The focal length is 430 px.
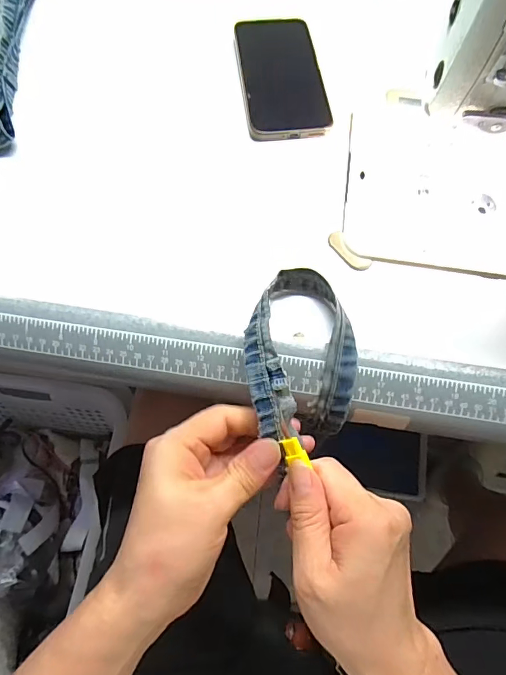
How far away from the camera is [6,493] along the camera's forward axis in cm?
83.3

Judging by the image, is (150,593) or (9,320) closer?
(150,593)

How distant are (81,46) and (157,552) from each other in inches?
20.39

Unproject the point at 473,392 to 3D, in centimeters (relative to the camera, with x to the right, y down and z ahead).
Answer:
(15.1, 3.8, 29.1)

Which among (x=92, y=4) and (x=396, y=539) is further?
(x=92, y=4)

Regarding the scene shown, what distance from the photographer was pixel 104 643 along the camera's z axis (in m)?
0.217

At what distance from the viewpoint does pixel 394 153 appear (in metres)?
0.380

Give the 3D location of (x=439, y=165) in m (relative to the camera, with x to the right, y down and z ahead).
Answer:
(0.162, -0.150, 0.370)

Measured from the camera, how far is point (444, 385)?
11.47 inches

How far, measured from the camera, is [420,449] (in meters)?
0.928

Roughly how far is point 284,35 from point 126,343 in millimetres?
362

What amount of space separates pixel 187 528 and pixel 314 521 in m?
0.073

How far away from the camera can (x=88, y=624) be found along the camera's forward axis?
0.710 ft

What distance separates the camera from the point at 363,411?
302 millimetres

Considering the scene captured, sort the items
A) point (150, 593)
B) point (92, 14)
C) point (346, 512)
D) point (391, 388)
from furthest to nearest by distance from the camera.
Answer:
1. point (92, 14)
2. point (391, 388)
3. point (346, 512)
4. point (150, 593)

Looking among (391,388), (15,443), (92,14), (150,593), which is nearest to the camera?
(150,593)

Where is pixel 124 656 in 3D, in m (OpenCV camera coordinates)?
(-0.068, 0.168, 0.224)

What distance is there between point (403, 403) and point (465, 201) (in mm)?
190

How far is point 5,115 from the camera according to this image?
1.190 feet

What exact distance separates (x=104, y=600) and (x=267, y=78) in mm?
434

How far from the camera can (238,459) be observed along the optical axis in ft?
0.845

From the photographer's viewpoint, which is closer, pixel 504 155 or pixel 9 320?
pixel 9 320

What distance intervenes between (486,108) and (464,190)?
3.88 inches
